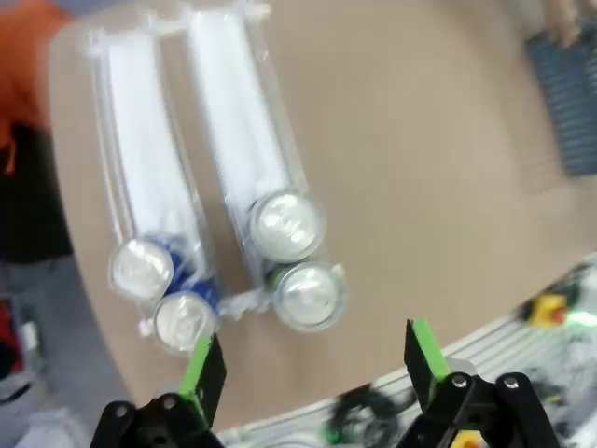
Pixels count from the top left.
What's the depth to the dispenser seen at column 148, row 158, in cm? 35.6 centimeters
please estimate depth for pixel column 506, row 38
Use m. 0.482 meters
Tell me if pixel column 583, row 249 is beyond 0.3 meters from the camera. yes
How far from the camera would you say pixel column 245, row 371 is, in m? 0.392 meters
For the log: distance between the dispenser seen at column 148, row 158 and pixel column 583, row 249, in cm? 77.4 centimeters
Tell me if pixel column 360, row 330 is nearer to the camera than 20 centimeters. no
